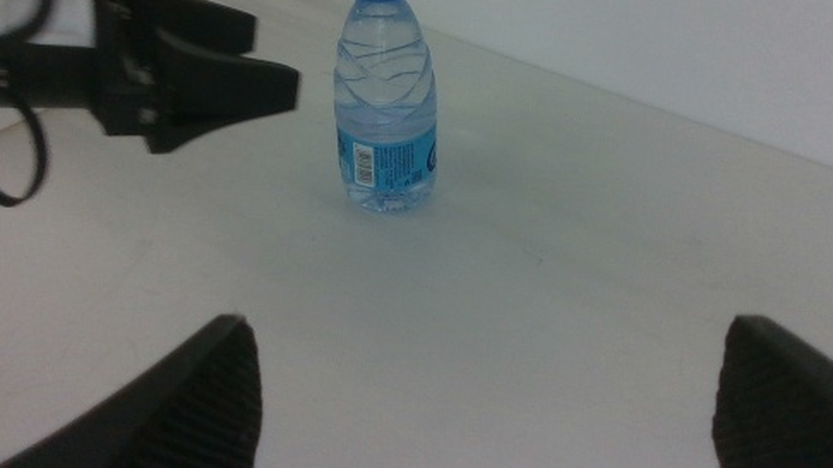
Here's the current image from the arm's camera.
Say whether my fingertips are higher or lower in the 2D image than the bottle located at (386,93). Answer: lower
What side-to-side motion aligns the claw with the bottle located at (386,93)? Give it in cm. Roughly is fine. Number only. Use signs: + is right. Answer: -5
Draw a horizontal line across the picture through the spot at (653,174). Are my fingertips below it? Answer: yes
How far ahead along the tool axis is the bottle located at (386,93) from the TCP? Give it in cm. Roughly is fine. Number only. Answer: 34
